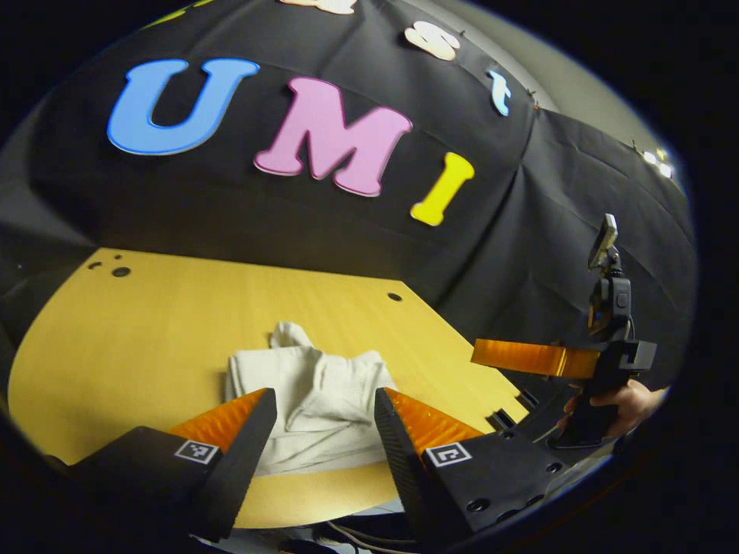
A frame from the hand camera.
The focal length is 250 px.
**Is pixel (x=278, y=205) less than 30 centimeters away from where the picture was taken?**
No

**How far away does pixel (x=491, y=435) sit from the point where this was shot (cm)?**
I'd say 6.8 centimeters.

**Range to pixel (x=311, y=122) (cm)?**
Roughly 41.9 centimeters.

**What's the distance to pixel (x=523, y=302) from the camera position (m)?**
Roughly 0.935 meters from the viewpoint.

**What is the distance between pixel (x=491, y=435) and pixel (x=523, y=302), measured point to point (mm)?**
About 1076 millimeters, straight-line.

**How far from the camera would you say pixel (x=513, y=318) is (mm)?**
Its depth is about 959 millimeters.

